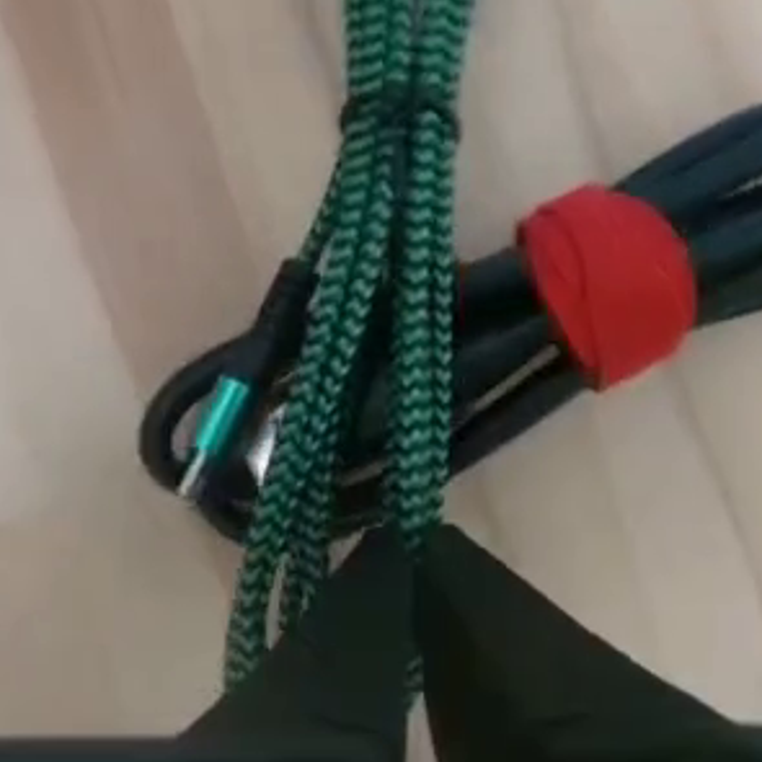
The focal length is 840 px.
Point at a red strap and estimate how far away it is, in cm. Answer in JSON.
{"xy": [608, 259], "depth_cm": 11.4}
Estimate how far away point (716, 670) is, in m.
0.14
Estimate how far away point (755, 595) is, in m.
0.14
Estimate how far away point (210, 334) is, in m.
0.14
